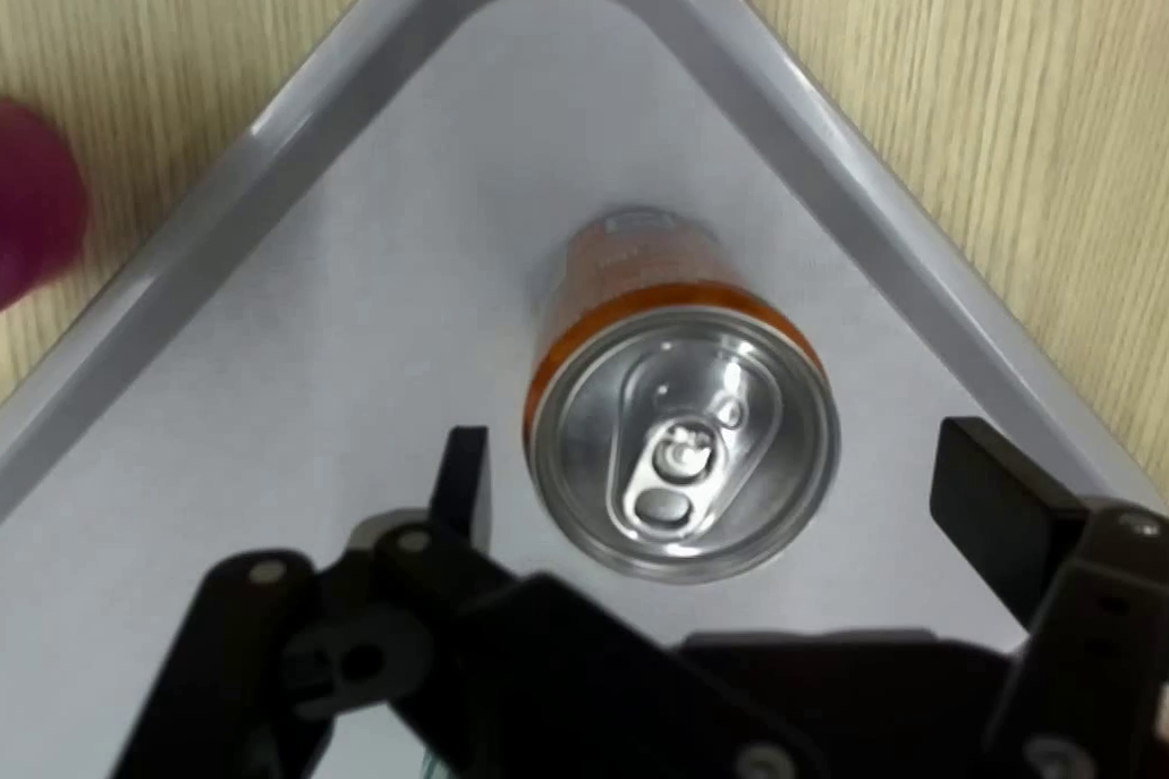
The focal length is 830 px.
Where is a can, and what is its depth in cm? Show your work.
Pixel: (678, 400)
Edge pixels: (549, 511), (771, 306)
Size in the image = √((771 - 549)² + (511 - 306)²) = 302 px
Actual size ≈ 5.3 cm
Distance = focal length · actual size / size in the image = 830 · 5.3 / 302 = 14.6 cm
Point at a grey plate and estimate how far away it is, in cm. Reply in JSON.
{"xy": [522, 96], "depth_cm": 22.5}
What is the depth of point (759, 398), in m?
0.140
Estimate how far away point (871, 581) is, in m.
0.271
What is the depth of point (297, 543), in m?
0.268
